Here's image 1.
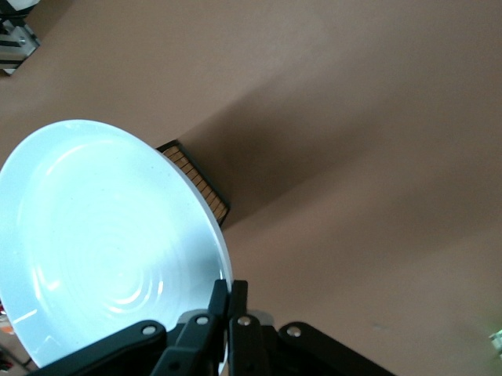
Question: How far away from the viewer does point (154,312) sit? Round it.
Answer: roughly 8in

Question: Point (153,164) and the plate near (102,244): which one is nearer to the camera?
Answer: point (153,164)

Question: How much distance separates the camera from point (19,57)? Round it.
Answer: roughly 20in

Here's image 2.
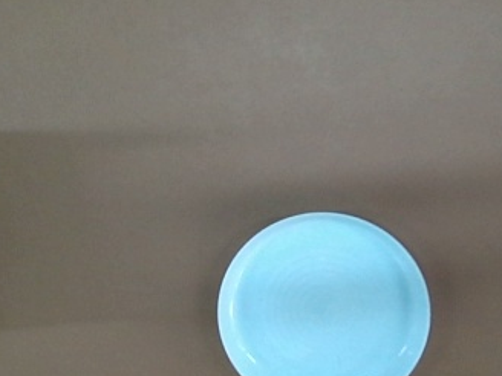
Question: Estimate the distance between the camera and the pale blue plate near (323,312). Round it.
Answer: roughly 21in

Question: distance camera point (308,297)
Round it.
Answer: roughly 21in

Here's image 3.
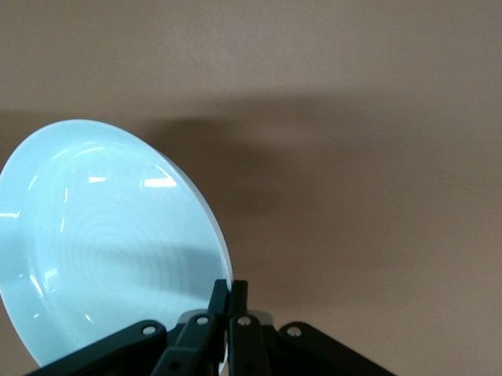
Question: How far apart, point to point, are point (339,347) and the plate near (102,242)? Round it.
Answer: roughly 6in

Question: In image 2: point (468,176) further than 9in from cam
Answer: yes

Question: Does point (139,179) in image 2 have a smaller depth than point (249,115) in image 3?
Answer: no

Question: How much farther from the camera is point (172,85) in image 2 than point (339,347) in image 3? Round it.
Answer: 16in

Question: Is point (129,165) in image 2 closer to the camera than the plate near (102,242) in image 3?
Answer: no

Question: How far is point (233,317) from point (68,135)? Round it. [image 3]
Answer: roughly 5in

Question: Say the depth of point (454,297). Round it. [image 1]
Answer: roughly 22in

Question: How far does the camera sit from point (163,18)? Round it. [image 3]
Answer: roughly 12in

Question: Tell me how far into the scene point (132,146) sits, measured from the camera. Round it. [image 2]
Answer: roughly 21in

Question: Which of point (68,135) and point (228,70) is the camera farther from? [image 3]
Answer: point (228,70)

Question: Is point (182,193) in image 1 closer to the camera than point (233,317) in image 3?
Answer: no

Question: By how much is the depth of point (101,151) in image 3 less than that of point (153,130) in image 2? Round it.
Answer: 13in

